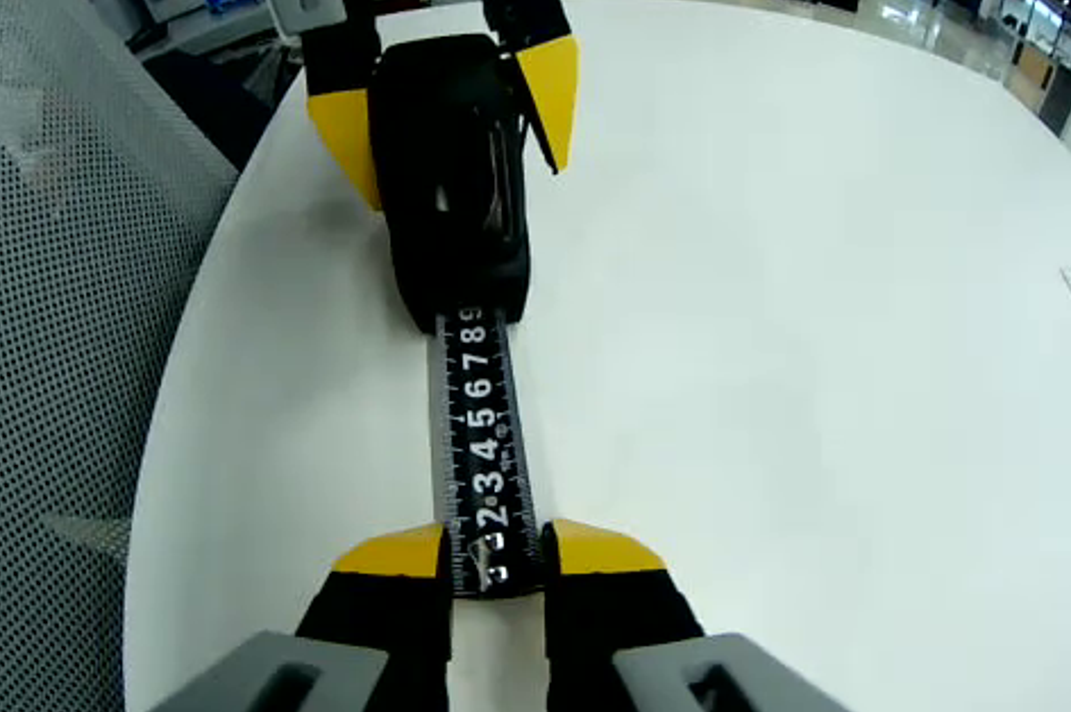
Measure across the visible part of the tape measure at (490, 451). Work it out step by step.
True span ≈ 2.2 cm
Endpoints: (444, 457), (522, 447)
Span in pixels = √((522 - 444)² + (457 - 447)²) = 79 px
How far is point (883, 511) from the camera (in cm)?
11.2
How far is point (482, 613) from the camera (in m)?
0.110
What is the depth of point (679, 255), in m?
0.189
